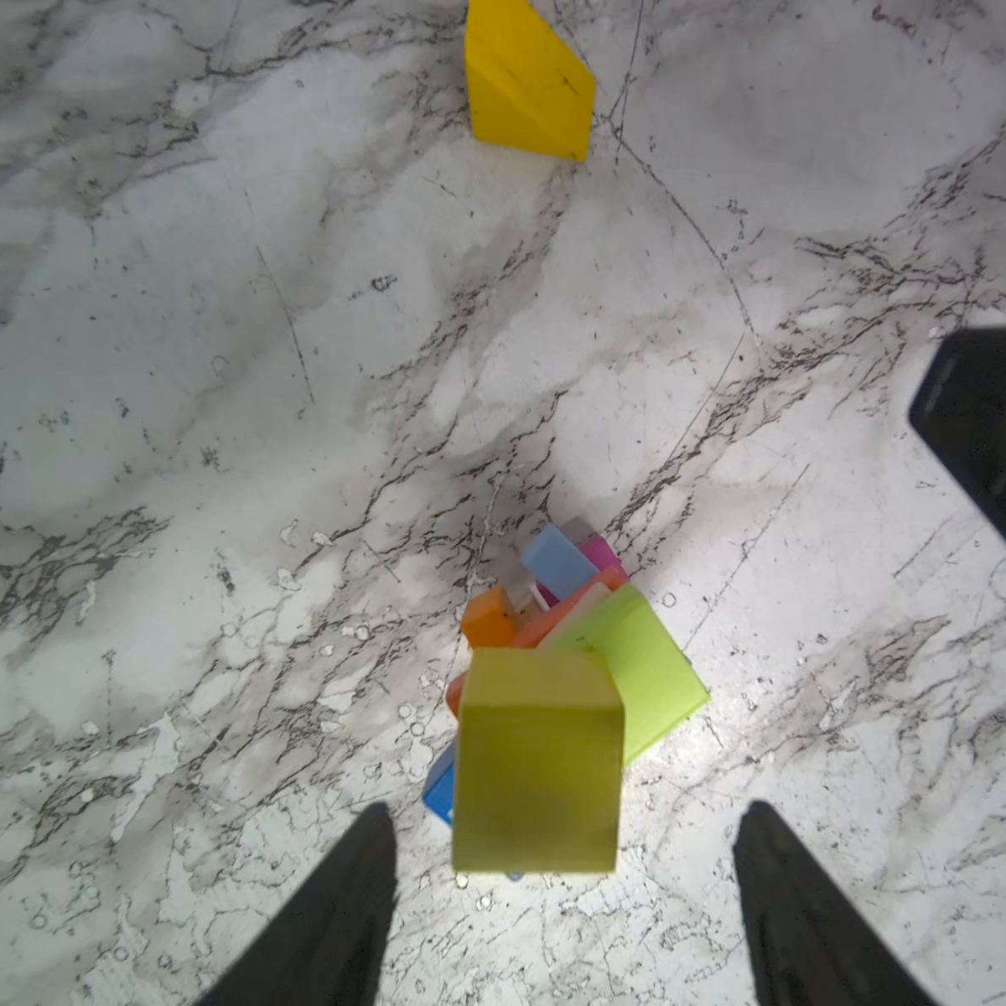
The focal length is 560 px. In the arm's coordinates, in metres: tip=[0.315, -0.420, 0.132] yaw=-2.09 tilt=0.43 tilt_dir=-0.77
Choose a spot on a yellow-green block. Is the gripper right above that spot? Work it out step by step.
Yellow-green block: pixel (541, 756)
Going straight down, the gripper lands at: (556, 835)
Error right in the picture ≈ -0.003 m
Error up in the picture ≈ 0.013 m
Picture right, in the arm's axes = (cos(yaw), sin(yaw)) = (cos(-2.09), sin(-2.09)) = (-0.496, -0.868)
Picture up, in the arm's axes = (-sin(yaw), cos(yaw)) = (0.868, -0.496)
Move = error right · picture right + error up · picture up = -0.003 · (-0.496, -0.868) + 0.013 · (0.868, -0.496) = (0.013, -0.004) m
Target = tip + move = (0.315, -0.420) + (0.013, -0.004) = (0.328, -0.424) m
Length of the move = √(0.013² + (-0.004)²) = 0.014 m
Lined up (within 0.02 m)? 0.014 < 0.02, so yes
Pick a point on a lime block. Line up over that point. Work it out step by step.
Lime block: pixel (650, 672)
Going straight down, the gripper lands at: (556, 835)
Error right in the picture ≈ 0.026 m
Error up in the picture ≈ 0.016 m
Picture right, in the arm's axes = (cos(yaw), sin(yaw)) = (cos(-2.09), sin(-2.09)) = (-0.496, -0.868)
Picture up, in the arm's axes = (-sin(yaw), cos(yaw)) = (0.868, -0.496)
Move = error right · picture right + error up · picture up = 0.026 · (-0.496, -0.868) + 0.016 · (0.868, -0.496) = (0.001, -0.031) m
Target = tip + move = (0.315, -0.420) + (0.001, -0.031) = (0.316, -0.451) m
Length of the move = √(0.001² + (-0.031)²) = 0.031 m
Already lined up (within 0.02 m)? 0.031 ≥ 0.02, so no
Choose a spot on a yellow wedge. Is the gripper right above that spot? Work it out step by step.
Yellow wedge: pixel (528, 81)
Going straight down, the gripper lands at: (556, 835)
Error right in the picture ≈ 0.003 m
Error up in the picture ≈ 0.177 m
Picture right, in the arm's axes = (cos(yaw), sin(yaw)) = (cos(-2.09), sin(-2.09)) = (-0.496, -0.868)
Picture up, in the arm's axes = (-sin(yaw), cos(yaw)) = (0.868, -0.496)
Move = error right · picture right + error up · picture up = 0.003 · (-0.496, -0.868) + 0.177 · (0.868, -0.496) = (0.152, -0.090) m
Target = tip + move = (0.315, -0.420) + (0.152, -0.090) = (0.467, -0.510) m
Length of the move = √(0.152² + (-0.090)²) = 0.177 m
Lined up (within 0.02 m)? 0.177 ≥ 0.02, so no
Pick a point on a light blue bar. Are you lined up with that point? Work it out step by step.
Light blue bar: pixel (557, 563)
Going straight down, the gripper lands at: (556, 835)
Error right in the picture ≈ 0.010 m
Error up in the picture ≈ 0.033 m
Picture right, in the arm's axes = (cos(yaw), sin(yaw)) = (cos(-2.09), sin(-2.09)) = (-0.496, -0.868)
Picture up, in the arm's axes = (-sin(yaw), cos(yaw)) = (0.868, -0.496)
Move = error right · picture right + error up · picture up = 0.010 · (-0.496, -0.868) + 0.033 · (0.868, -0.496) = (0.024, -0.025) m
Target = tip + move = (0.315, -0.420) + (0.024, -0.025) = (0.339, -0.445) m
Length of the move = √(0.024² + (-0.025)²) = 0.035 m
Lined up (within 0.02 m)? 0.035 ≥ 0.02, so no
